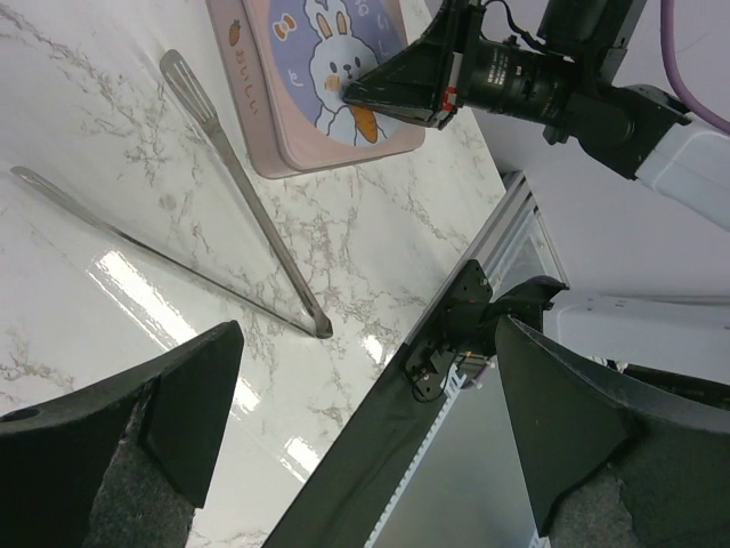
The straight-line distance between the gripper tips and the pink box at <290, 51> is 29.8 cm.
